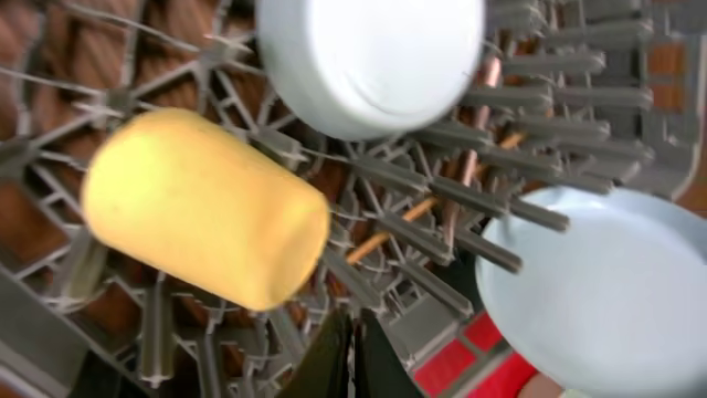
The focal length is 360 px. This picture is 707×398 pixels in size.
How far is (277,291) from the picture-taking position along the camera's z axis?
0.483 ft

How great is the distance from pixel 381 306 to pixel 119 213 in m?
0.141

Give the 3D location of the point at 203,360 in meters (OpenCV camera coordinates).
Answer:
(-0.100, 0.107, 0.236)

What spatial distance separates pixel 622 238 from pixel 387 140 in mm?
221

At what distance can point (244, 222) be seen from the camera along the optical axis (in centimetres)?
13.2

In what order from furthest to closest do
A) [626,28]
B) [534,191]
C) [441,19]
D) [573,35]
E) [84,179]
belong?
[534,191] → [573,35] → [626,28] → [84,179] → [441,19]

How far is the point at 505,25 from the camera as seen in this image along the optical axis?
8.38 inches

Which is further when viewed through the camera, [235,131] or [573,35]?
[573,35]

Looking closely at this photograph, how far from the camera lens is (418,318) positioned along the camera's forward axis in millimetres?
325

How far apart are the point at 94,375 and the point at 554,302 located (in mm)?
319

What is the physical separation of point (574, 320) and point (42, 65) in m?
0.369

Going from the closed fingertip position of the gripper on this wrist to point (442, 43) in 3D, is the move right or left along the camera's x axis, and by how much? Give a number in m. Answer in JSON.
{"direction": "right", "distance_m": 0.043}

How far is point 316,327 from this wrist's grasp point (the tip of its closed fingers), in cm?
20.6

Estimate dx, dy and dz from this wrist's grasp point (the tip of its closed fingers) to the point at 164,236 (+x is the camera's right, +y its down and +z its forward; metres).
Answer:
(-0.073, -0.020, 0.044)

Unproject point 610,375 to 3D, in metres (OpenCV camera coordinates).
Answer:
(0.170, 0.117, 0.235)

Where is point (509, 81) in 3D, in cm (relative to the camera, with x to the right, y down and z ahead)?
(13.1, -9.9, 29.9)

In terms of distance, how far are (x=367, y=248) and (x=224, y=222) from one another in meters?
0.163

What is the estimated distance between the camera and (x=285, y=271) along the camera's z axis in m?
0.147

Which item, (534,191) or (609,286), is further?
(534,191)

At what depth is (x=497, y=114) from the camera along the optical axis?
285mm

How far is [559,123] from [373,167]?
0.529 feet

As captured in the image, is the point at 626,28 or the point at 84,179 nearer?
the point at 84,179

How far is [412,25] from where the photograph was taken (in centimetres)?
16.1

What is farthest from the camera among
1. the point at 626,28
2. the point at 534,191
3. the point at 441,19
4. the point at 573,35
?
the point at 534,191

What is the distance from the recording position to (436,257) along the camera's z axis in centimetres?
22.9

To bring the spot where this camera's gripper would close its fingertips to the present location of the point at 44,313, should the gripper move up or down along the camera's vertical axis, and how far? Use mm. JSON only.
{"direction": "down", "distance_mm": 29}

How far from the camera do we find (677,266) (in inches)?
10.80
